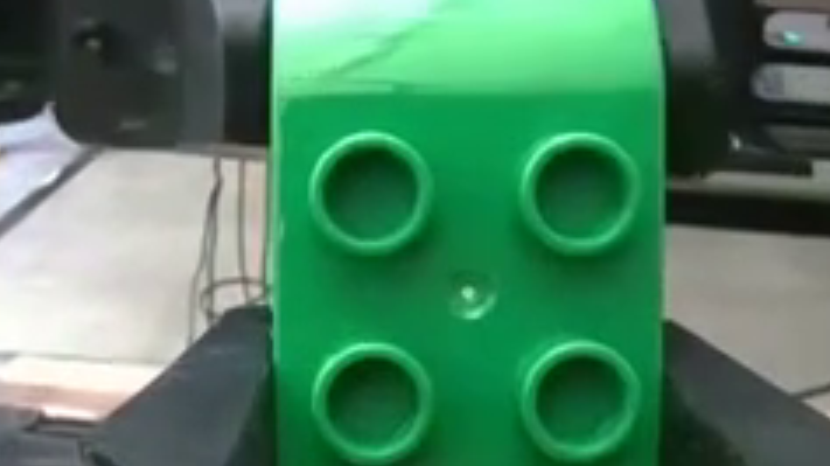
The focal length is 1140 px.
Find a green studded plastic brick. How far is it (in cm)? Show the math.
Position in the image: (464, 43)
Edges: (273, 270), (658, 263)
Size in pixels = sqrt((658 - 273)^2 + (270 - 263)^2) = 385 px
Real size ≈ 3.1 cm
Depth = focal length * real size / size in pixels = 1140 * 3.1 / 385 = 9.2 cm
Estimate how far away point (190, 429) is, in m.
0.08
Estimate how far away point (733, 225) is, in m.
1.07
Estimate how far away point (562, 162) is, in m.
0.09
